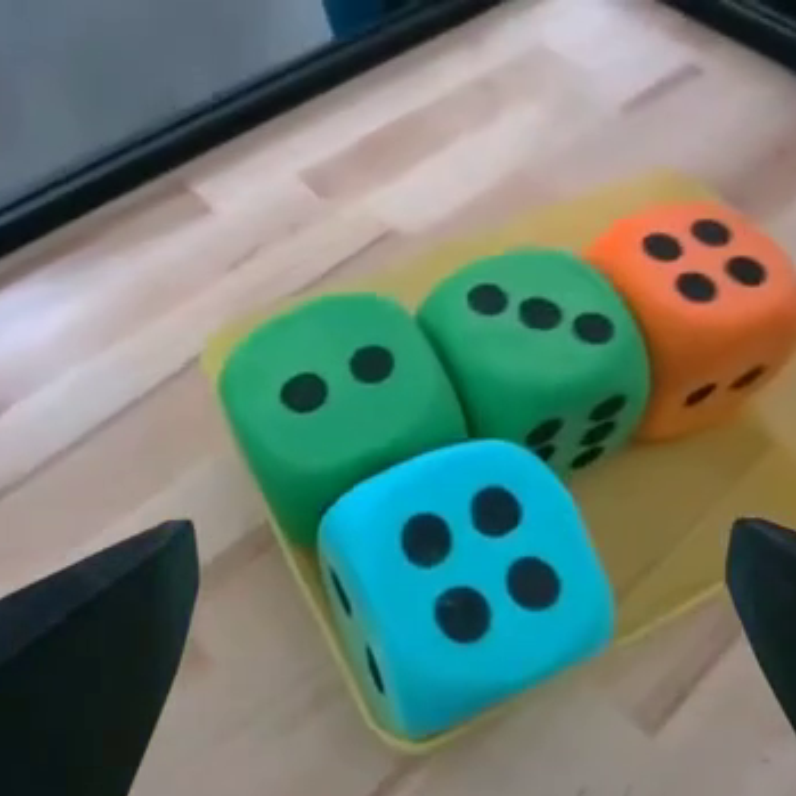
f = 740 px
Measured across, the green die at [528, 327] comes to 7 cm.
